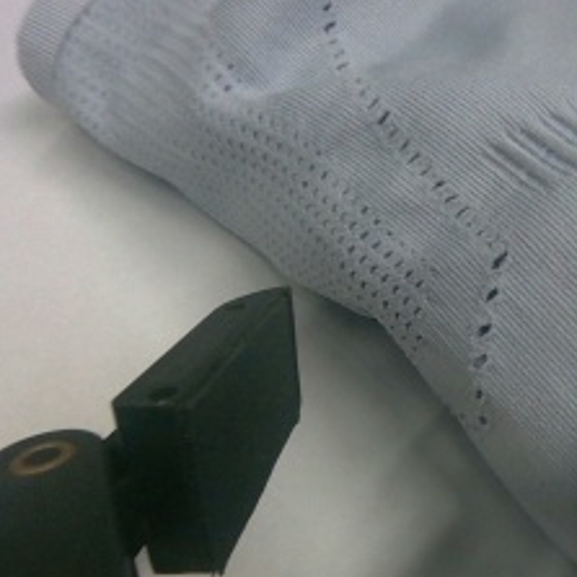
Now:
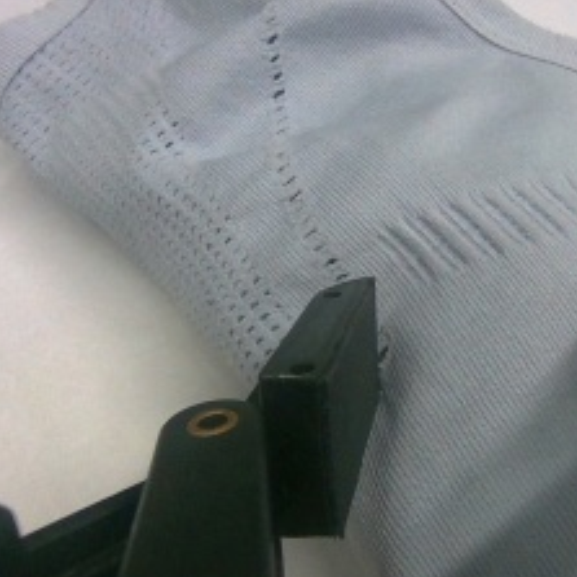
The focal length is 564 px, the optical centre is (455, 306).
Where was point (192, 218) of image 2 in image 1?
moved
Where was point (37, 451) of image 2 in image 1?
out of view
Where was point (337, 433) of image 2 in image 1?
on the gripper
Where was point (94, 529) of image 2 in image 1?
on the gripper
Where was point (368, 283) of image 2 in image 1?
moved
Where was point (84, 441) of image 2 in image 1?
out of view
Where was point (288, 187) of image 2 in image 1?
moved
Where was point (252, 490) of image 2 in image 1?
on the gripper
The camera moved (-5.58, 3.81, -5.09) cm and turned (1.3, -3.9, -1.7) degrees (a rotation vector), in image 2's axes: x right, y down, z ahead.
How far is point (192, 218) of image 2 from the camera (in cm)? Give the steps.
In image 1: it moved, so can't triangulate
Depth ≈ 13.4 cm
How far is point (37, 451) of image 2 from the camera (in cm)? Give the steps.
In image 1: out of view, so can't triangulate
Depth ≈ 13.5 cm
